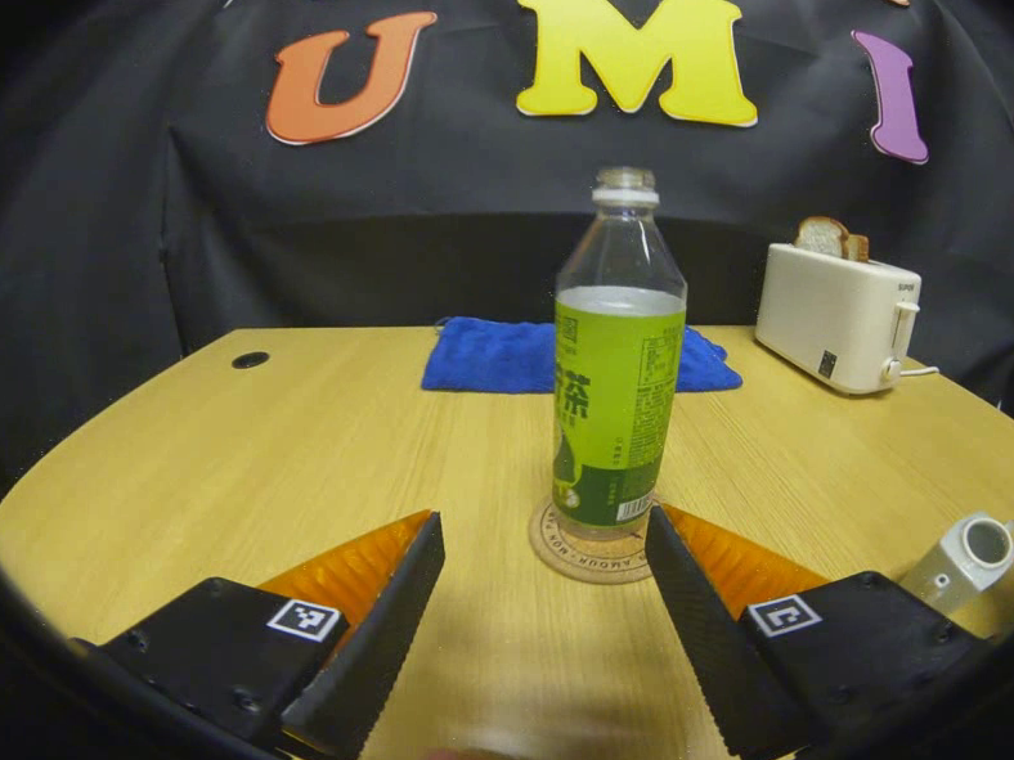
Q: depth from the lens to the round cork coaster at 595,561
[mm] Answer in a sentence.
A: The range from the camera to the round cork coaster at 595,561 is 178 millimeters.
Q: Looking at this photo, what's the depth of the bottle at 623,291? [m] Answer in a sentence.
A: Measured from the camera, the bottle at 623,291 is 0.145 meters away.
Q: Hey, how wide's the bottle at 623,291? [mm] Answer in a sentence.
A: To grasp the bottle at 623,291, the gripper must open about 48 millimeters.
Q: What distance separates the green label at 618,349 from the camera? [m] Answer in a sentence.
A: The green label at 618,349 appears at a camera distance of 0.149 meters.
